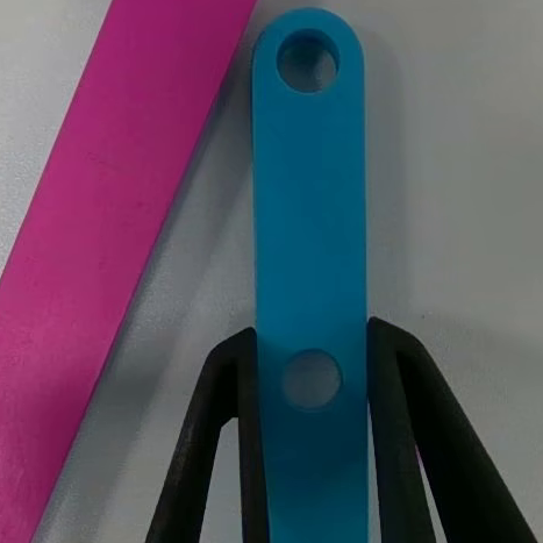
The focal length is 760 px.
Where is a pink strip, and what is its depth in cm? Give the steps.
Pixel: (183, 5)
Opposite edges: (4, 269), (124, 318)
Span in the image = √((124 − 4)² + (318 − 269)²) = 130 px
True span ≈ 2.0 cm
Depth = focal length × true span ÷ span in the image = 760 × 2.0 ÷ 130 = 11.7 cm
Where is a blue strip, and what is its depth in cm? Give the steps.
Pixel: (307, 123)
Opposite edges: (258, 363), (364, 362)
Span in the image = √((364 − 258)² + (363 − 362)²) = 106 px
True span ≈ 1.7 cm
Depth = focal length × true span ÷ span in the image = 760 × 1.7 ÷ 106 = 12.2 cm
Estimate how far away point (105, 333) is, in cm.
11.8
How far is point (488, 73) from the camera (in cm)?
13.1
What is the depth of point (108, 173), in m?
0.12
